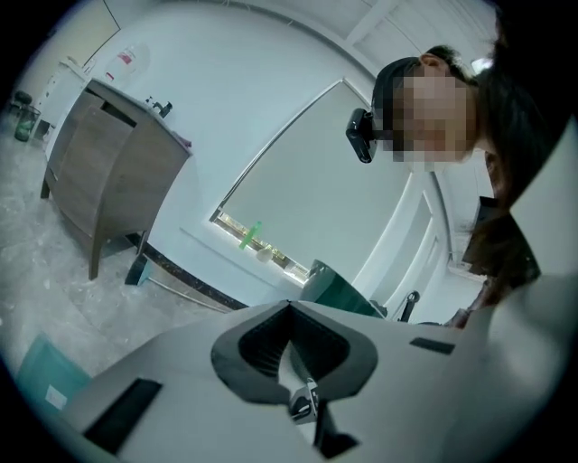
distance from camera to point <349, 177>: 1230 mm
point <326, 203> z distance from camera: 1204 mm
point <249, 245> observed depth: 1154 mm
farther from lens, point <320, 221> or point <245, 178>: point <320, 221>
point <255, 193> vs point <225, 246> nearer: point <225, 246>
